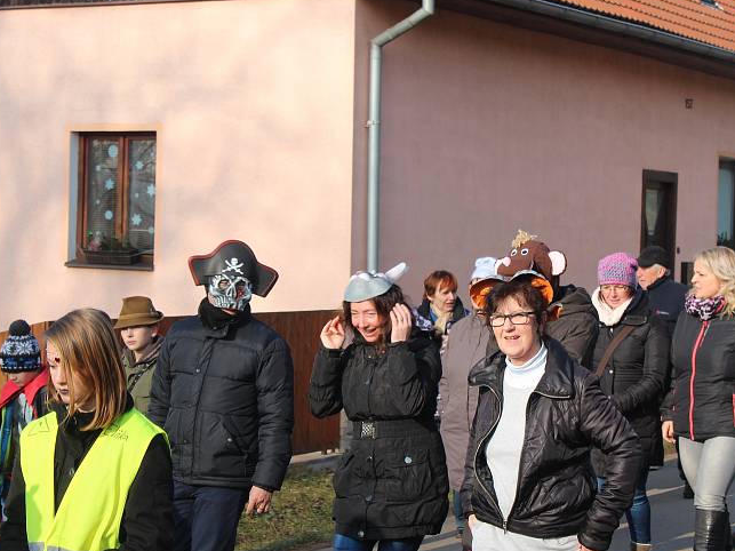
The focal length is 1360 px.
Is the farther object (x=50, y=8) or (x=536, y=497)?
(x=50, y=8)

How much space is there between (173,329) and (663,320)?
10.4 ft

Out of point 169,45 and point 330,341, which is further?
point 169,45

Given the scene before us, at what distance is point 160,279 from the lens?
45.8 feet

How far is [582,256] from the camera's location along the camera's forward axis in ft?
54.1

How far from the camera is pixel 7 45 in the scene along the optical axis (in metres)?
14.9

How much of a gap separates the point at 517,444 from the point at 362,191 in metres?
8.30

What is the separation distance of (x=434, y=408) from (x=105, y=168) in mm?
9233

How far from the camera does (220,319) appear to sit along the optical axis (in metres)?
6.11

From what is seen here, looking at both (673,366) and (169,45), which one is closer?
(673,366)

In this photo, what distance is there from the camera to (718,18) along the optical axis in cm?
1928

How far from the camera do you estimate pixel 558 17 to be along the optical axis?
47.9 ft

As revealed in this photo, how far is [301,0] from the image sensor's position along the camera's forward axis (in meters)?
13.1

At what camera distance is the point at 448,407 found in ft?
24.1

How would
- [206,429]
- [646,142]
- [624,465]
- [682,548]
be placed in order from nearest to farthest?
[624,465] < [206,429] < [682,548] < [646,142]

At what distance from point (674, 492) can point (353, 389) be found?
5.67 m

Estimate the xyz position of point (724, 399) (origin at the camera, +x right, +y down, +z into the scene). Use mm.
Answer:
(1911, 665, 7322)

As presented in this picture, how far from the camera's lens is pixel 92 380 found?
3796 millimetres

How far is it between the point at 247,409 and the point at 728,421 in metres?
2.76

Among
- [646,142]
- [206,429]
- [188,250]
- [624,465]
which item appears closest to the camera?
[624,465]

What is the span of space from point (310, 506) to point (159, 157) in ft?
17.8

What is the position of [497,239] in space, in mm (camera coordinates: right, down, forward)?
(1434, -396, 15015)

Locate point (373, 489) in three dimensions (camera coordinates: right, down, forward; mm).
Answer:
(25, 922, 5858)
